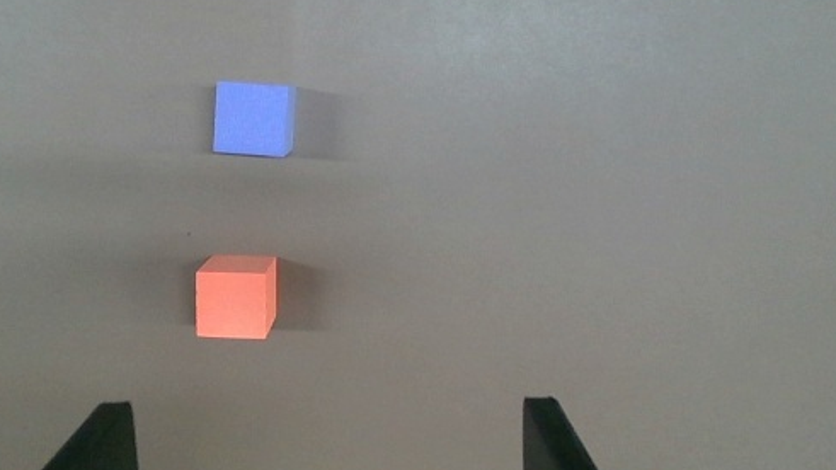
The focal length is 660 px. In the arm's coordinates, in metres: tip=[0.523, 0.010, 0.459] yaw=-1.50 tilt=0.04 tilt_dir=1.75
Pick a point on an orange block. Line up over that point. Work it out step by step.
Orange block: at (235, 286)
Where the gripper would land: (376, 175)
Gap right in the picture ≈ -0.123 m
Gap up in the picture ≈ -0.091 m
Picture right, in the arm's axes = (cos(yaw), sin(yaw)) = (cos(-1.50), sin(-1.50)) = (0.071, -0.997)
Picture up, in the arm's axes = (-sin(yaw), cos(yaw)) = (0.997, 0.071)
Move = gap right * picture right + gap up * picture up = -0.123 * (0.071, -0.997) + (-0.091) * (0.997, 0.071) = (-0.099, 0.116) m
New position = tip + move = (0.523, 0.010) + (-0.099, 0.116) = (0.424, 0.126) m
Distance to move = sqrt((-0.099)^2 + 0.116^2) = 0.153 m
Lined up before moving (within 0.02 m)? 0.153 >= 0.02, so no
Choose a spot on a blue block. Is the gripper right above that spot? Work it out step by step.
Blue block: at (254, 113)
Where the gripper would land: (376, 175)
Gap right in the picture ≈ -0.101 m
Gap up in the picture ≈ 0.062 m
Picture right, in the arm's axes = (cos(yaw), sin(yaw)) = (cos(-1.50), sin(-1.50)) = (0.071, -0.997)
Picture up, in the arm's axes = (-sin(yaw), cos(yaw)) = (0.997, 0.071)
Move = gap right * picture right + gap up * picture up = -0.101 * (0.071, -0.997) + 0.062 * (0.997, 0.071) = (0.055, 0.105) m
New position = tip + move = (0.523, 0.010) + (0.055, 0.105) = (0.578, 0.115) m
Distance to move = sqrt(0.055^2 + 0.105^2) = 0.119 m
Lined up (within 0.02 m)? 0.119 >= 0.02, so no
